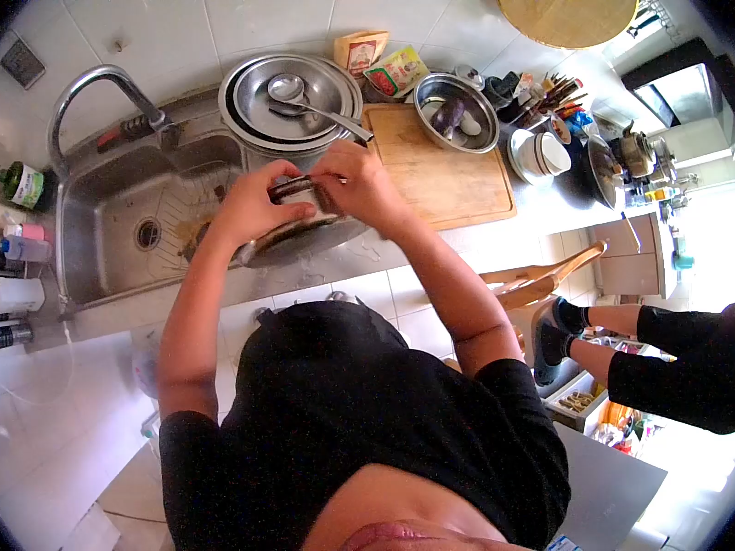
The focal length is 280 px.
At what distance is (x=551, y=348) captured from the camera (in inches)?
34.12

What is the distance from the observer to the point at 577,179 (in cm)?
92.0

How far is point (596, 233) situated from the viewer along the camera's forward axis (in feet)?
6.229

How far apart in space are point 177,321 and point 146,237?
597 millimetres

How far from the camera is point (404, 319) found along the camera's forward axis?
4.916 ft

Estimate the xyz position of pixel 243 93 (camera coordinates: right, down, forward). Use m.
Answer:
(-0.263, -0.398, 0.471)

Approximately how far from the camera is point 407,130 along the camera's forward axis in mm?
602

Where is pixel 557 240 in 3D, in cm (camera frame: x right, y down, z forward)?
(148.5, -28.5, 181.7)

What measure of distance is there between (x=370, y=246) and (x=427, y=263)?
30.7cm

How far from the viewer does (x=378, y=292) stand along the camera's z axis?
144.8 cm

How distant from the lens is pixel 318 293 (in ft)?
4.572

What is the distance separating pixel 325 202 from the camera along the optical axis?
0.361 meters

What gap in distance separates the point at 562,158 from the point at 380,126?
579 millimetres

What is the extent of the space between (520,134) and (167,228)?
1.098 metres

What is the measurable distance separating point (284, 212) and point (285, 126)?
377mm

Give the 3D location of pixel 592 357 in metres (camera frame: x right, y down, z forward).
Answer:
(0.719, 0.252, 0.651)

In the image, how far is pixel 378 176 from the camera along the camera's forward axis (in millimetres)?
281

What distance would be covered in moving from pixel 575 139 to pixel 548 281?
72.4 cm
